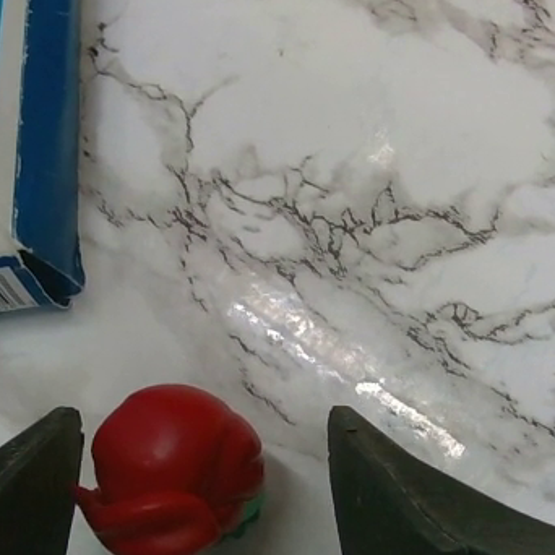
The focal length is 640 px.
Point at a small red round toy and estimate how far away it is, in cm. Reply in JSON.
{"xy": [179, 463], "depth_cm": 11.6}
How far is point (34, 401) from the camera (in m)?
0.185
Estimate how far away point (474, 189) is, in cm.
16.4
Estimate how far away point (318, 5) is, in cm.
19.3
